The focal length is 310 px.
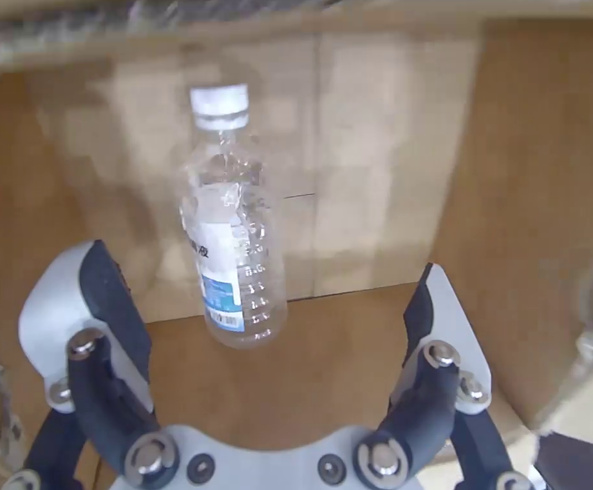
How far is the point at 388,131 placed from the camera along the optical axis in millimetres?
229

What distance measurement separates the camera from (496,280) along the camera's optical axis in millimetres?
227

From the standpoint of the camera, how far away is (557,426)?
19.4cm

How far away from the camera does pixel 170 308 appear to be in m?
0.280

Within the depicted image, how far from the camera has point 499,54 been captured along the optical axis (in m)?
0.199

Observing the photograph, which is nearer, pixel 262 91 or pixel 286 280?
pixel 262 91

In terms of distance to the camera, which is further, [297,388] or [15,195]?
[297,388]

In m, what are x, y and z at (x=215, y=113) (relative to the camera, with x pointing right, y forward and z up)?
(-0.042, 0.156, 0.068)

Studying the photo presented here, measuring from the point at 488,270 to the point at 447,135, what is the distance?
0.106 metres

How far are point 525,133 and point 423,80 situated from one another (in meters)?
0.072

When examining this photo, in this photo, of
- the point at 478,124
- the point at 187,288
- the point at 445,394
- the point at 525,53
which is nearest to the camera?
the point at 445,394

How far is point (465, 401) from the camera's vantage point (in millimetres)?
84

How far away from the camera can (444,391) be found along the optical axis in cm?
7.9

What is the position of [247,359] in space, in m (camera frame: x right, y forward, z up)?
(-0.041, 0.253, -0.096)

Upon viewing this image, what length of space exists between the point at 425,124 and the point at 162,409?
0.935 feet

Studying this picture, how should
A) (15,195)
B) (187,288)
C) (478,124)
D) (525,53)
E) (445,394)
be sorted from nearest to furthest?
(445,394), (15,195), (525,53), (478,124), (187,288)

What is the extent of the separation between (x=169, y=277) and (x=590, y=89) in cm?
29.8

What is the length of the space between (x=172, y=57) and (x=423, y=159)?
7.58 inches

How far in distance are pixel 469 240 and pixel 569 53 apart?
0.439 feet

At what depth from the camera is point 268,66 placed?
7.62 inches

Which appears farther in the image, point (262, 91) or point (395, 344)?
point (395, 344)

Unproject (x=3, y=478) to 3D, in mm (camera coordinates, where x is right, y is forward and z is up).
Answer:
(-122, 106, -97)

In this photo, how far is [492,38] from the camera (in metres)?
0.202
